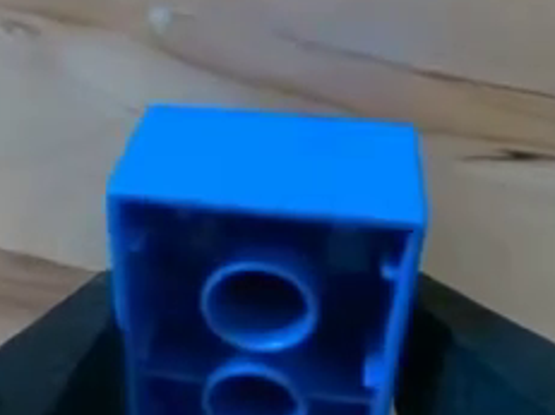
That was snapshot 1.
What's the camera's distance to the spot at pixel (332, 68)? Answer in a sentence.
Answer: The spot at pixel (332, 68) lies at roughly 0.091 metres from the camera.
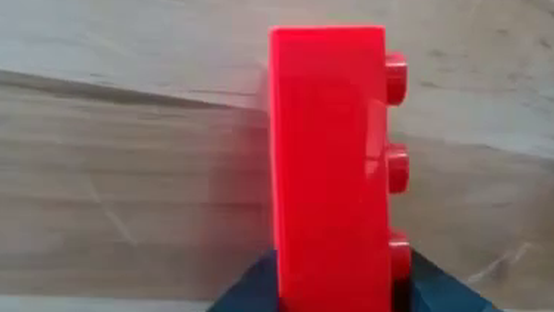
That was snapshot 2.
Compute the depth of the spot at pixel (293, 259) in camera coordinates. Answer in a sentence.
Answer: The distance from the camera to the spot at pixel (293, 259) is 0.082 metres.
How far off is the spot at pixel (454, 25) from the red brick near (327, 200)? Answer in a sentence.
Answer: As the crow flies, the red brick near (327, 200) to the spot at pixel (454, 25) is 0.076 metres.
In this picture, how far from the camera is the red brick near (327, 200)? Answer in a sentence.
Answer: The distance between the lens and the red brick near (327, 200) is 0.083 metres.
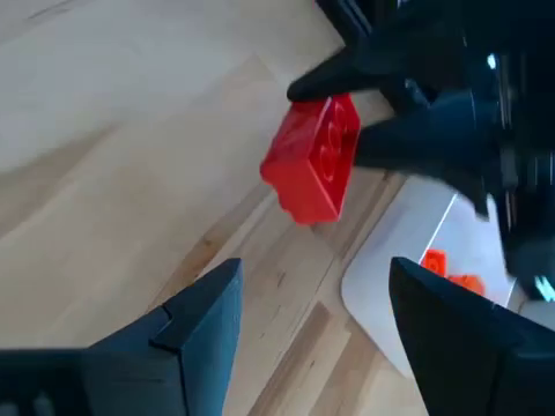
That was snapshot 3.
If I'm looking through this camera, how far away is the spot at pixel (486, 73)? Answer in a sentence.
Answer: The camera's distance to the spot at pixel (486, 73) comes out to 0.138 metres.
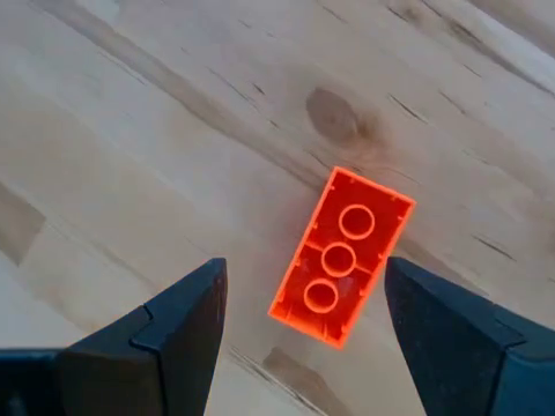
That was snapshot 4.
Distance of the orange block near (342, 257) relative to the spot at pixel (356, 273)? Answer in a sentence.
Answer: In the real scene, the spot at pixel (356, 273) and the orange block near (342, 257) are separated by 0.008 metres, point to point.
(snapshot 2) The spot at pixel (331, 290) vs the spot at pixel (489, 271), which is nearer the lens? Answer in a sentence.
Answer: In the comparison between the spot at pixel (331, 290) and the spot at pixel (489, 271), the closer to the camera is the spot at pixel (331, 290).
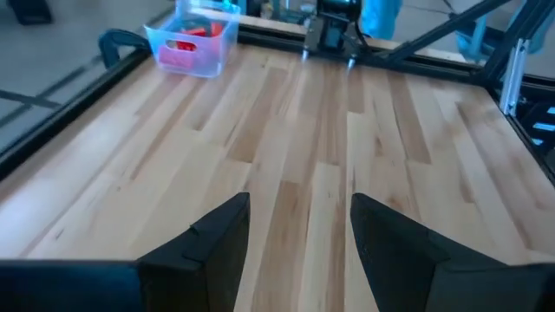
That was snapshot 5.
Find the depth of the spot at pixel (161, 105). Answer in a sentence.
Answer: Looking through the camera, the spot at pixel (161, 105) is about 0.463 metres away.
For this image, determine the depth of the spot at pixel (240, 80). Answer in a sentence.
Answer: Looking through the camera, the spot at pixel (240, 80) is about 0.546 metres away.
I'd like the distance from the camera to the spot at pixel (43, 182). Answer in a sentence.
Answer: The camera is separated from the spot at pixel (43, 182) by 0.333 metres.
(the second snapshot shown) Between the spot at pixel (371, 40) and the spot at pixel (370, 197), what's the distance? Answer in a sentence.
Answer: The direct distance between the spot at pixel (371, 40) and the spot at pixel (370, 197) works out to 0.027 metres.
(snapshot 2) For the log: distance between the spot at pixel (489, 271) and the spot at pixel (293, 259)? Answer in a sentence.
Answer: A string stretched from the spot at pixel (489, 271) to the spot at pixel (293, 259) would measure 0.082 metres.
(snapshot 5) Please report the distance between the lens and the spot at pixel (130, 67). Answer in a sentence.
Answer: The estimated depth of the spot at pixel (130, 67) from the camera is 0.525 metres.
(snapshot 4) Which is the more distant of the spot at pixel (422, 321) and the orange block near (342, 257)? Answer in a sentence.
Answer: Of the spot at pixel (422, 321) and the orange block near (342, 257), the more distant from the viewpoint is the orange block near (342, 257).
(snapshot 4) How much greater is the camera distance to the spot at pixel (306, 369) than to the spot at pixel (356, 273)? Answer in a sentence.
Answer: Relative to the spot at pixel (356, 273), the spot at pixel (306, 369) is further back by 0.026 metres.
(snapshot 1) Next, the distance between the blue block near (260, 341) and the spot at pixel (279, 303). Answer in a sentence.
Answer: From the blue block near (260, 341) to the spot at pixel (279, 303) it is 0.005 metres.
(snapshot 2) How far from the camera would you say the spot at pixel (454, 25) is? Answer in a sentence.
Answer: The photo places the spot at pixel (454, 25) at a depth of 0.131 metres.
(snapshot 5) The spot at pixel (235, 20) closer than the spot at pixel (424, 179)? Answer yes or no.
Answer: No.
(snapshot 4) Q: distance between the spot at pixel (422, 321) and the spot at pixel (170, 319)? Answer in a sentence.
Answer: The real-world distance between the spot at pixel (422, 321) and the spot at pixel (170, 319) is approximately 0.054 metres.
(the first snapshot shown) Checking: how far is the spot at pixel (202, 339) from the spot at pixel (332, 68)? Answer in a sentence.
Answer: Measured point to point, the spot at pixel (202, 339) and the spot at pixel (332, 68) are 0.035 metres apart.
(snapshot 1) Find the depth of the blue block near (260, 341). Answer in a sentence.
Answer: Relative to the camera, the blue block near (260, 341) sits at a depth of 0.085 metres.
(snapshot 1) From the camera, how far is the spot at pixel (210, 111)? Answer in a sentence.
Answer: The photo places the spot at pixel (210, 111) at a depth of 0.088 metres.
